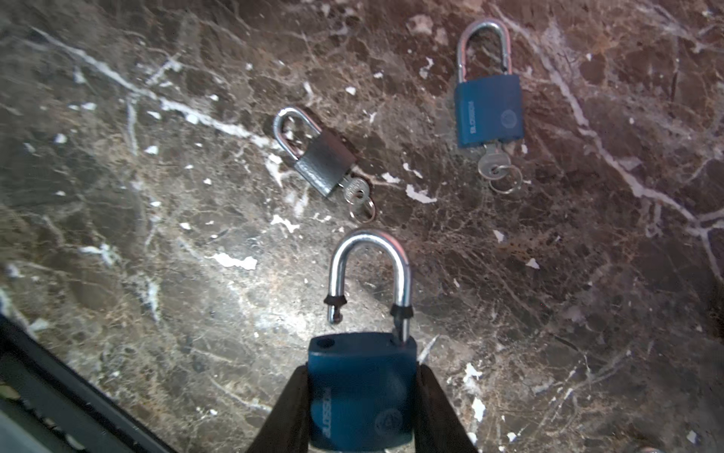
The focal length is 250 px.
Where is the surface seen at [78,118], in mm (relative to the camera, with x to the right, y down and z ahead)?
(-200, -78, 181)

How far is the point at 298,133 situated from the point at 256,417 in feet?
0.63

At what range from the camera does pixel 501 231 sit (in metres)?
0.17

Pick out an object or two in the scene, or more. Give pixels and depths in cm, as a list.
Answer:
- counter (157,235): 18.2 cm

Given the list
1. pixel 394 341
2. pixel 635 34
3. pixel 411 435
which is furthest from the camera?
pixel 635 34

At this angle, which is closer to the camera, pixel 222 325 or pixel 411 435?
pixel 411 435

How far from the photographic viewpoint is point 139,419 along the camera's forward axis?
18.9cm

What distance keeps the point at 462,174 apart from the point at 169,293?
22.0 centimetres

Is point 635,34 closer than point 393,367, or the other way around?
point 393,367

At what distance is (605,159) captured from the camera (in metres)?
0.16

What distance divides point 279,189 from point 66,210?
16.0 centimetres

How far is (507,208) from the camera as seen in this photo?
0.547 feet

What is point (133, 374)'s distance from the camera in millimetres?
188

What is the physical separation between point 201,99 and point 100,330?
0.17m

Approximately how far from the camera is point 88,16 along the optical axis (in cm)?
17.7

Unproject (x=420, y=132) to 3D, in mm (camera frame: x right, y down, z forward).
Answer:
(40, -63, 168)

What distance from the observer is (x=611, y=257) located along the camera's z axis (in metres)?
0.16

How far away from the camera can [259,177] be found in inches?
6.90
